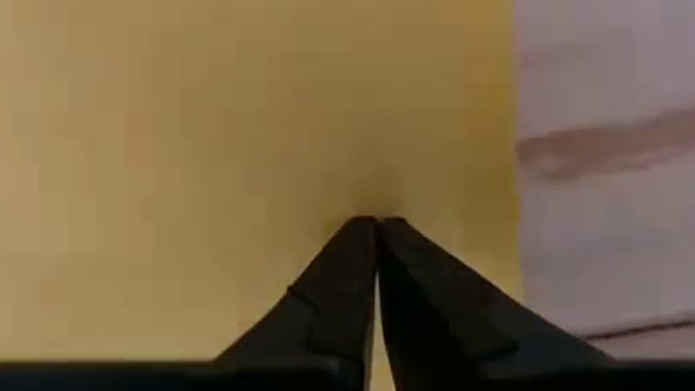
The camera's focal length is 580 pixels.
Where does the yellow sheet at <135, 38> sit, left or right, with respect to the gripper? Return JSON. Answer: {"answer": "left"}
